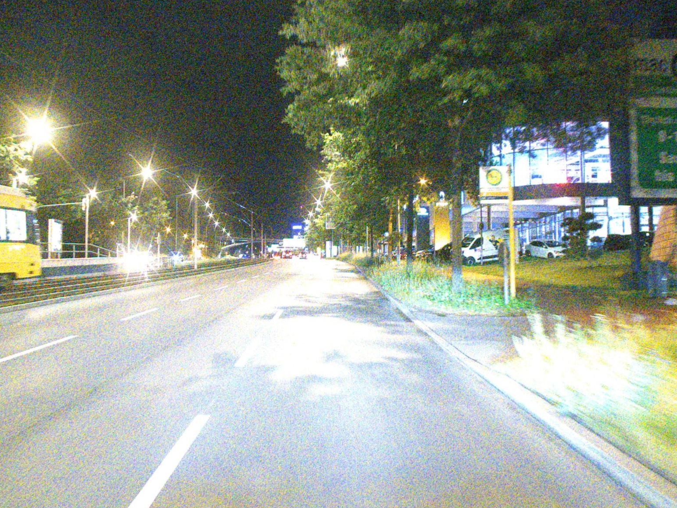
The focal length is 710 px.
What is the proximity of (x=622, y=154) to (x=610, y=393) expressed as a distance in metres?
17.6

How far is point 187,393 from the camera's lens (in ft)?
25.6

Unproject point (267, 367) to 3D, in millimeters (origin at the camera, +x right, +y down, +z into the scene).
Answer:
(-959, 1450, 9491)

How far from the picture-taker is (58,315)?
16.2m

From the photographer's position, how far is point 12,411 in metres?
6.82

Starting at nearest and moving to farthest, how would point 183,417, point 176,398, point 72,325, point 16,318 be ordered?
point 183,417
point 176,398
point 72,325
point 16,318

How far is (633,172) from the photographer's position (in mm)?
21420

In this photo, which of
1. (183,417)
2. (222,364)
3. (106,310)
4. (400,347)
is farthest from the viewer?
(106,310)

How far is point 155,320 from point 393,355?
6.68 metres

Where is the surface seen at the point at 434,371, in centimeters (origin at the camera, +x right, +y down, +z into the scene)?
(129, 149, 945)

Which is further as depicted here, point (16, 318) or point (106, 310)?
point (106, 310)

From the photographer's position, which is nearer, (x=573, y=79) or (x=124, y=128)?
(x=573, y=79)

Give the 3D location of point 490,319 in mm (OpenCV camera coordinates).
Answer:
(3349, 1373, 15596)

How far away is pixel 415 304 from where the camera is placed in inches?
760

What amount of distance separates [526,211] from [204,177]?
37210mm

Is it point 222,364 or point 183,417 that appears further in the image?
point 222,364

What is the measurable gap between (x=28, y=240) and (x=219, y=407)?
75.8ft

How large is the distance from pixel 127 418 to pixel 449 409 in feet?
10.3

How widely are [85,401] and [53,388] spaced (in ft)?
3.28

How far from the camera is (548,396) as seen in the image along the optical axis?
7.13 metres

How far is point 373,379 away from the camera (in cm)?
879

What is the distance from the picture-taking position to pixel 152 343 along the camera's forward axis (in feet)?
38.6

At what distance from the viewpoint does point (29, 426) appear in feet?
20.4
